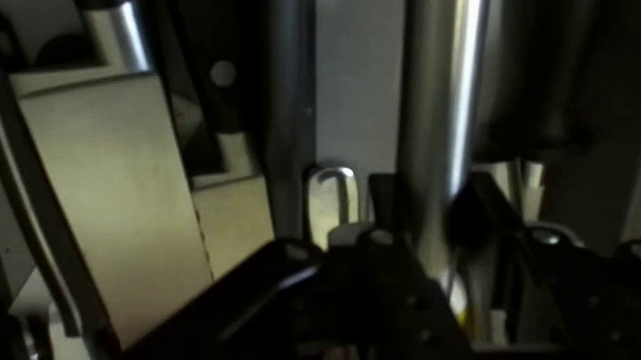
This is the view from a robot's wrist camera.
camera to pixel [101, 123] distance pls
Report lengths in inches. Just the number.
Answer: 6.4
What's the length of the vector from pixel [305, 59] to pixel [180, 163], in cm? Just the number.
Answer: 4.8
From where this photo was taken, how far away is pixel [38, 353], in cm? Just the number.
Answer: 20.6
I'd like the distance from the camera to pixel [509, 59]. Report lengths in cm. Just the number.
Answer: 20.1
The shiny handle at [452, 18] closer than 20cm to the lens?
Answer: yes
